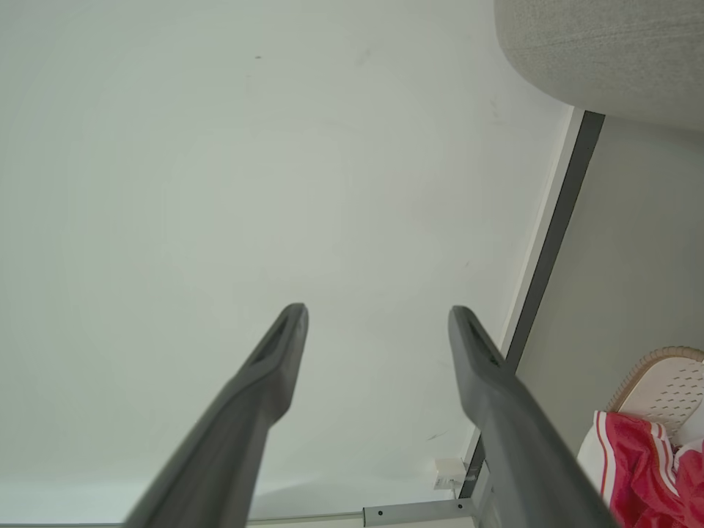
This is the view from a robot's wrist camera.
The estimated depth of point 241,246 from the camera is 70 cm.
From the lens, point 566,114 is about 61 cm away.
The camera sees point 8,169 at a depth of 62 cm.
